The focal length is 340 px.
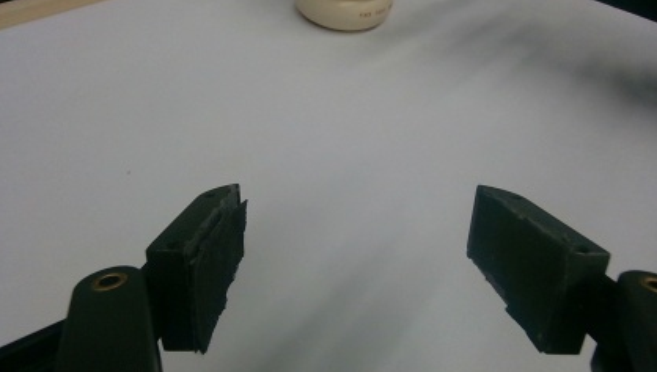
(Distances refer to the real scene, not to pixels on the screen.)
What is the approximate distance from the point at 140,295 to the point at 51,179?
0.198 meters

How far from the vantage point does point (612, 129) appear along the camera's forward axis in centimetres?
29.1

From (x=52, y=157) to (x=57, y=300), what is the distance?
0.326 ft

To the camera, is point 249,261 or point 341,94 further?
point 341,94

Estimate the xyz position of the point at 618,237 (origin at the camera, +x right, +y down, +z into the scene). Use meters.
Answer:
(0.191, 0.034, 0.224)

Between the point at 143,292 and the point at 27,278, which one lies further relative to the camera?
the point at 27,278

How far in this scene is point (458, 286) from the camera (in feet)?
0.632

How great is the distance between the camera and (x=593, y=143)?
277mm

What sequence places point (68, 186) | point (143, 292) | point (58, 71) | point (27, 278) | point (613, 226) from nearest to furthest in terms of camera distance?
1. point (143, 292)
2. point (27, 278)
3. point (68, 186)
4. point (613, 226)
5. point (58, 71)

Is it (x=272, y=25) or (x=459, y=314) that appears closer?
(x=459, y=314)

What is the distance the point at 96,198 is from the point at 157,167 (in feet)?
0.127

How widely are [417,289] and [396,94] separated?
0.548 ft

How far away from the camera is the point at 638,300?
60mm

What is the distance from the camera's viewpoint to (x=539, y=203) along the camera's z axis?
23.4cm

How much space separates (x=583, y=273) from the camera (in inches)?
2.69

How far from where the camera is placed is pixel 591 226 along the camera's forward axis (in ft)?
0.745

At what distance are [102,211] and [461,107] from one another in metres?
0.272

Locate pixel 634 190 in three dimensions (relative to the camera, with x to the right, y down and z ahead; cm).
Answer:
(22.6, 0.3, 25.1)

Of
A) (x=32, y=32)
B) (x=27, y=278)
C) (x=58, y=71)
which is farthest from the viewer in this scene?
(x=32, y=32)

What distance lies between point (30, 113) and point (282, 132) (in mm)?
175

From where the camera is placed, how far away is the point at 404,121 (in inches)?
10.60

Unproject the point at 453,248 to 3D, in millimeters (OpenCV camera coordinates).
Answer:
(76, 38, 206)

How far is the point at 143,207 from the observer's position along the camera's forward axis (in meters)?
0.201
